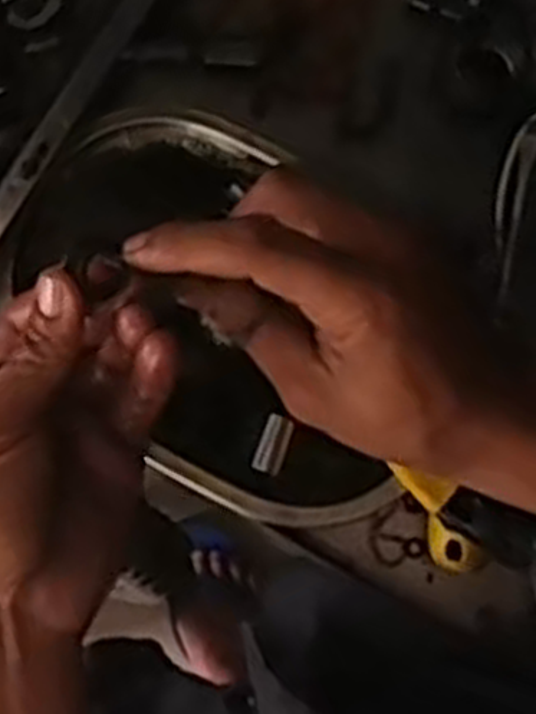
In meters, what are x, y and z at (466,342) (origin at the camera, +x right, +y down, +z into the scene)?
(0.069, -0.006, 0.421)

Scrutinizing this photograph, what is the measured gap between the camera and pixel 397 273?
410mm

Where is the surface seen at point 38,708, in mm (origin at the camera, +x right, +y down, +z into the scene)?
(-78, 116, 401)

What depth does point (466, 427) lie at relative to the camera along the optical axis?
1.385 ft

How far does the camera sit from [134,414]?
43.3 centimetres

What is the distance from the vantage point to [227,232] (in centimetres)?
38.5

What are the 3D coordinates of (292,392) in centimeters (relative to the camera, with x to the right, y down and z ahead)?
(0.8, 1.2, 43.5)

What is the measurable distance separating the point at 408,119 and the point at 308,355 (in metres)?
0.20

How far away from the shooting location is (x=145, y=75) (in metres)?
0.56

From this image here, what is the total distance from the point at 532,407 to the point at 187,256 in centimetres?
13.5

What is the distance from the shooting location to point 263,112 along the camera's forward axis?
0.57m

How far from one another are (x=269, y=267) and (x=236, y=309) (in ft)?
0.15

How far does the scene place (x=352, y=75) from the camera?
573 millimetres

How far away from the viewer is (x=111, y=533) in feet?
1.39

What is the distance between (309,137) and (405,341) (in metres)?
0.20

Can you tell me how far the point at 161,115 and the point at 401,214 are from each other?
12.8 cm

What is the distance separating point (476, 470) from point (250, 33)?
10.31 inches

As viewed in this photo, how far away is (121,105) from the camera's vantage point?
0.56 meters
